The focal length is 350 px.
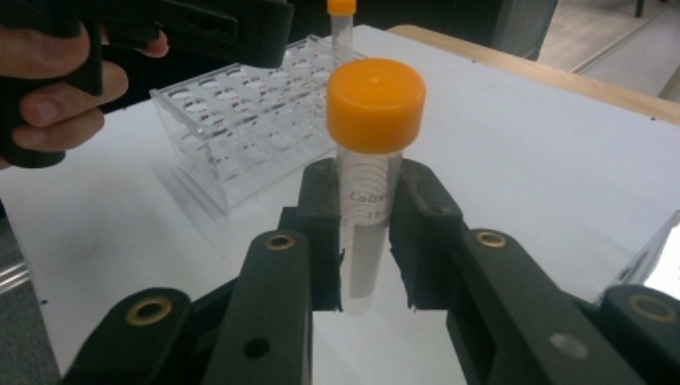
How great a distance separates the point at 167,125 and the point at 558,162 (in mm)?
325

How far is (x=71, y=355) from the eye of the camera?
7.50 inches

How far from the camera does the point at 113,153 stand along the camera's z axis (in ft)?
1.058

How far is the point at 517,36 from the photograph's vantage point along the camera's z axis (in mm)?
1556

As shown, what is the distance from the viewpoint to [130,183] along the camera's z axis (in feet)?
0.957

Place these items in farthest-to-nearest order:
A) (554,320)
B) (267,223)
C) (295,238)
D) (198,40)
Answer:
(267,223)
(198,40)
(295,238)
(554,320)

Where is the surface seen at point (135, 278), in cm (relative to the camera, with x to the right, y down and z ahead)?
(-13.2, 5.6, 22.5)

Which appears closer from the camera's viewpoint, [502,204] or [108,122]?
[502,204]

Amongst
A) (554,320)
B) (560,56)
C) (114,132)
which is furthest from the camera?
(560,56)

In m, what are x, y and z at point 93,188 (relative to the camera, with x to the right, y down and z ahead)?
(-0.205, -0.003, 0.288)

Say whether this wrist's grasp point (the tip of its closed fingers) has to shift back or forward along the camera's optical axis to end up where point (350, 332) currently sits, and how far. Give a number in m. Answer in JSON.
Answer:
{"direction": "forward", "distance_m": 0.084}

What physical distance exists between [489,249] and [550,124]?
0.336 m

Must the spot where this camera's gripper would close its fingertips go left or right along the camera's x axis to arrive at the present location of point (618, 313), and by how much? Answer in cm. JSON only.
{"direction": "right", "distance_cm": 3.5}

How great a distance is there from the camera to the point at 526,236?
0.796 ft

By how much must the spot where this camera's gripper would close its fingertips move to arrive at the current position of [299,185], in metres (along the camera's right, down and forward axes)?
(-0.042, -0.012, 0.173)

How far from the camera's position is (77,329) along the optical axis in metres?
0.201

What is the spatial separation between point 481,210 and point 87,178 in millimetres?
326

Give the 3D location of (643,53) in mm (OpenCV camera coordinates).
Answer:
(1847, -842, 2104)

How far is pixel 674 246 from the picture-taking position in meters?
0.144

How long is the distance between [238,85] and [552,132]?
0.951 feet

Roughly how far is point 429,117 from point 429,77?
90 millimetres

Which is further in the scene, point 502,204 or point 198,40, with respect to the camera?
point 502,204

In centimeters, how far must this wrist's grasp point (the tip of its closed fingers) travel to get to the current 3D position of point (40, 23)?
12.3

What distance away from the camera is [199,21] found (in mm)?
113

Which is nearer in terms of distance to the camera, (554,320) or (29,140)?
(554,320)

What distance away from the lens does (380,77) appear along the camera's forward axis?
6.5 centimetres

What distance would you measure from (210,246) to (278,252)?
19.3 centimetres
